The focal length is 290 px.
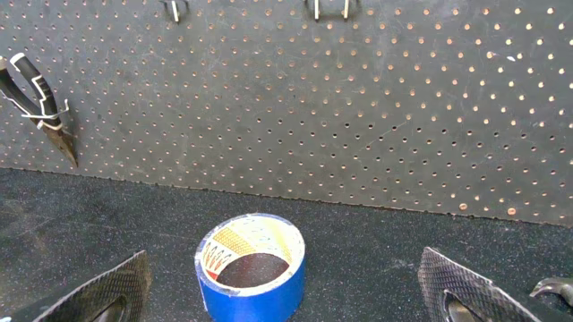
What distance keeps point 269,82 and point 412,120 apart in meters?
0.165

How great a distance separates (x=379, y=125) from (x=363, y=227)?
4.65 inches

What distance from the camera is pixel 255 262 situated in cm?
28.7

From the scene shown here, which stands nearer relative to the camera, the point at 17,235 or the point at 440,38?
the point at 440,38

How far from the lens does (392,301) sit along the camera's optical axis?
0.250 m

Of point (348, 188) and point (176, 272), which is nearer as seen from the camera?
point (176, 272)

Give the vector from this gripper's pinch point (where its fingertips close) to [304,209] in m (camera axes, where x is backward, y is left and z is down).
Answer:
(-0.274, -0.023, 0.029)

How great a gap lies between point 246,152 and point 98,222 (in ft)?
0.645

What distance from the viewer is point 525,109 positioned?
294 millimetres

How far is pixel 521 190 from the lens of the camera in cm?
32.9

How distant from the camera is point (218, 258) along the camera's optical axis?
264 millimetres

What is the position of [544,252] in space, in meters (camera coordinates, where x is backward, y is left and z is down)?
(-0.296, -0.264, 0.091)

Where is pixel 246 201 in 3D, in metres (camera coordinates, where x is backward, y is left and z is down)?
(-0.389, 0.053, 0.050)

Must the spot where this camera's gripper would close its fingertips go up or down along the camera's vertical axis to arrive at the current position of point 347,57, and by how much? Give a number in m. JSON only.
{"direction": "up", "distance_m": 0.141}

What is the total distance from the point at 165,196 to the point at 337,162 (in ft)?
0.776

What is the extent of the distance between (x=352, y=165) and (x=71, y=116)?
399 millimetres

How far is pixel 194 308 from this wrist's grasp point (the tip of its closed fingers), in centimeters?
19.4

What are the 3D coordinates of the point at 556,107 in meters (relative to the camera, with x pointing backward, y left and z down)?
(-0.287, -0.267, -0.056)

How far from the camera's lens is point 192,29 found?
0.325 meters

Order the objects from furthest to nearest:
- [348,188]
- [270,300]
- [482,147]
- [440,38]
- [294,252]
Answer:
[348,188], [482,147], [440,38], [294,252], [270,300]

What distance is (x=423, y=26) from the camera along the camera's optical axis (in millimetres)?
280

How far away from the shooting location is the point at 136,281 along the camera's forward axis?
86mm

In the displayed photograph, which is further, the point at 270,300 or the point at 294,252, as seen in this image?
the point at 294,252

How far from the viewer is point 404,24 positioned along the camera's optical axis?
0.283 metres

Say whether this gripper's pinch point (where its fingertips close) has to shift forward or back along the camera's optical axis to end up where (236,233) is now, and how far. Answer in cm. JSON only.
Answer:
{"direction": "forward", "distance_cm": 17.5}

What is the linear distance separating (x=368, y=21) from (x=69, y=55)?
368mm

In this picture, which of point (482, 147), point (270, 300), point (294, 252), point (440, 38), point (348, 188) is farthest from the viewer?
point (348, 188)
